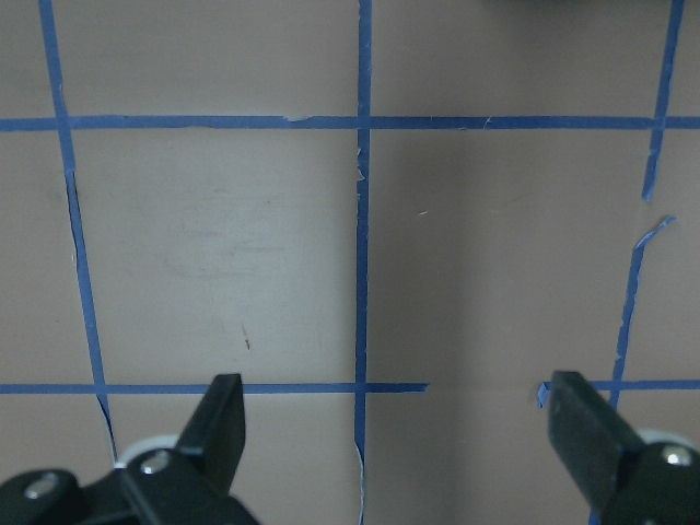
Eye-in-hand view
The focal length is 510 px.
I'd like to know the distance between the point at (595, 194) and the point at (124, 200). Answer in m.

0.391 meters

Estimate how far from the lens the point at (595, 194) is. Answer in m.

0.426 meters

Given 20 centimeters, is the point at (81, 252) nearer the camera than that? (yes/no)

no

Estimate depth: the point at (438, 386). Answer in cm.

47.4 centimeters

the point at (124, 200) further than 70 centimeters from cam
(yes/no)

no

